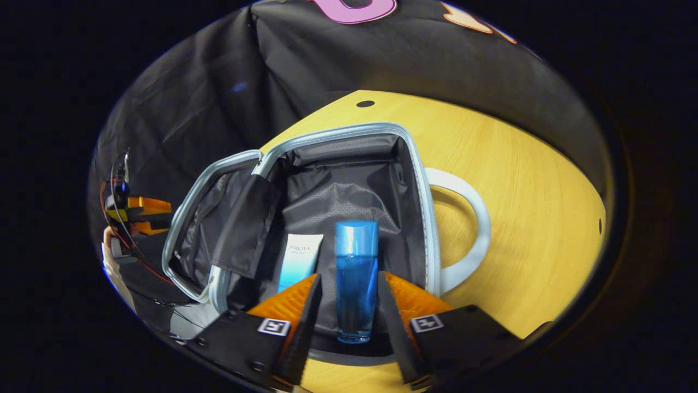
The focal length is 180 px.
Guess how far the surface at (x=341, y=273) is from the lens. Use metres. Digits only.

0.134

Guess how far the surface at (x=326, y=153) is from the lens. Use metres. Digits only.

0.273

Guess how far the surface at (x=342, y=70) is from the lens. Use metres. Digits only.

0.468

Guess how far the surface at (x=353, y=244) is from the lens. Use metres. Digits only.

0.137

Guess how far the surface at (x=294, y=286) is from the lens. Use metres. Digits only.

0.114

